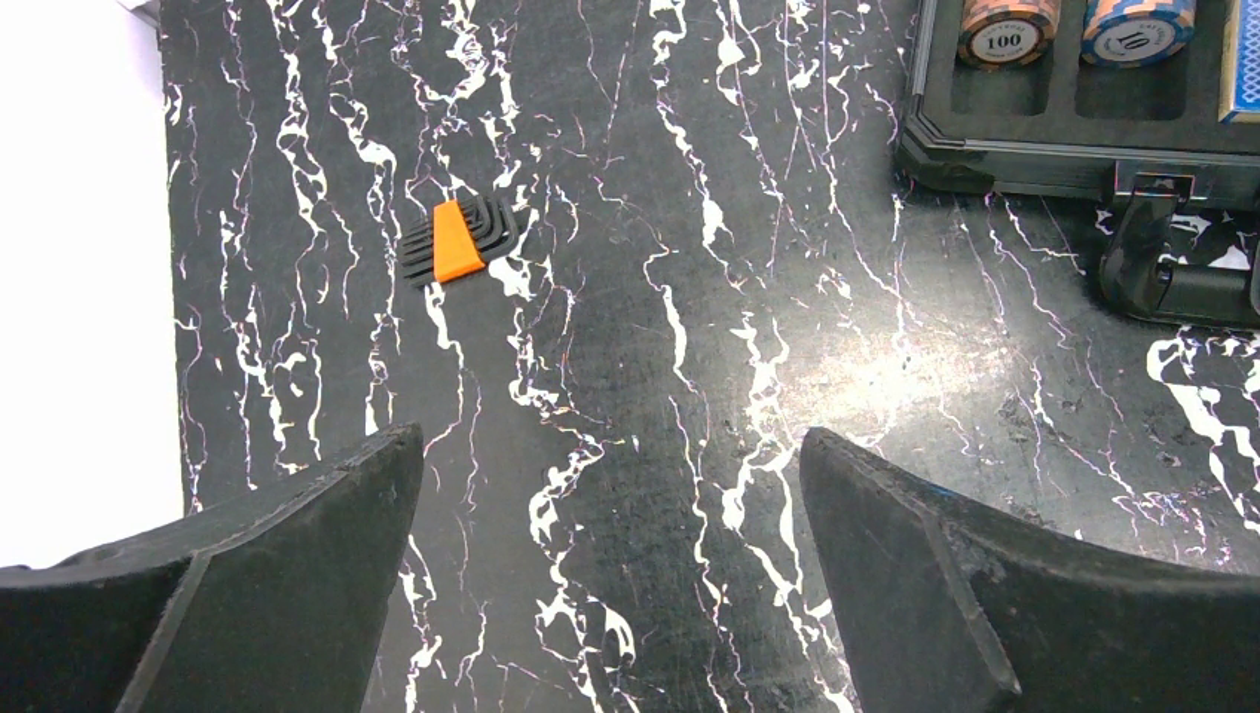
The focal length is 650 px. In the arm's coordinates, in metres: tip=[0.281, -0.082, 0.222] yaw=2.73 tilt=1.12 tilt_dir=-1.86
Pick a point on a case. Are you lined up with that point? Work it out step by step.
Case: pixel (1057, 127)
Where the gripper would land if lowered vertically: (705, 482)
Offset right in the image ≈ 0.168 m
Offset up in the image ≈ 0.152 m
Image right, in the arm's axes = (cos(yaw), sin(yaw)) = (cos(2.73), sin(2.73)) = (-0.916, 0.400)
Image up, in the arm's axes = (-sin(yaw), cos(yaw)) = (-0.400, -0.916)
Move = offset right × image right + offset up × image up = 0.168 × (-0.916, 0.400) + 0.152 × (-0.400, -0.916) = (-0.215, -0.072) m
Target = tip + move = (0.281, -0.082) + (-0.215, -0.072) = (0.066, -0.154) m
Distance to move = √((-0.215)² + (-0.072)²) = 0.227 m
Lined up (within 0.02 m)? 0.227 ≥ 0.02, so no
